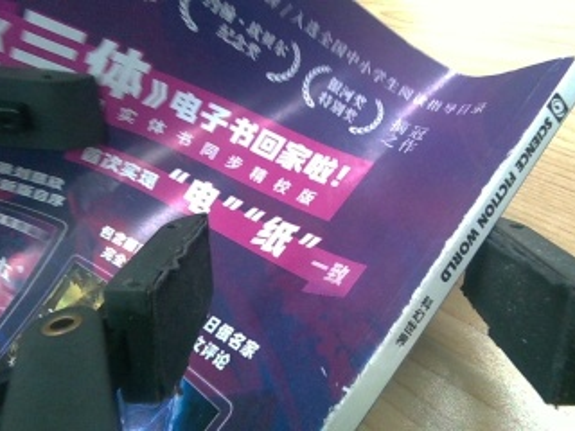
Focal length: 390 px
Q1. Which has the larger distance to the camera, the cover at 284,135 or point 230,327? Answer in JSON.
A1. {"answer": "cover at 284,135"}

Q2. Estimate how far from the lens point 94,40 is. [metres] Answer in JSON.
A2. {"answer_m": 0.124}

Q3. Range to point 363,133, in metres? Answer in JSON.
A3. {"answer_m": 0.120}

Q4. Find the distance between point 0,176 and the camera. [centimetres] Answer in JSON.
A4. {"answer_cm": 13.3}

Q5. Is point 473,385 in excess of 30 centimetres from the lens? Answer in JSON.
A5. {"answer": false}

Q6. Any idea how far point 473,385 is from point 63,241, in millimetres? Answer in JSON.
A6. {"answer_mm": 137}

